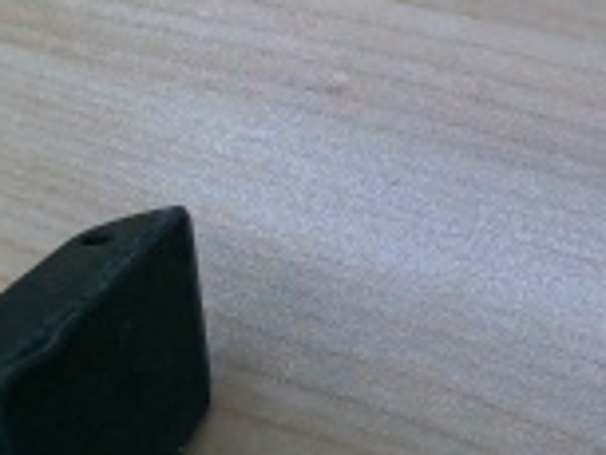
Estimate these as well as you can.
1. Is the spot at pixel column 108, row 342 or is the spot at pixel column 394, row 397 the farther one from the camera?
The spot at pixel column 394, row 397.
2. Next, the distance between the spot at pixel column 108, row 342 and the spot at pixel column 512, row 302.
4.8 centimetres.
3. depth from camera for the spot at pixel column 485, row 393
9.8 centimetres.
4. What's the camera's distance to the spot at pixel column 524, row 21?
12.0 centimetres.
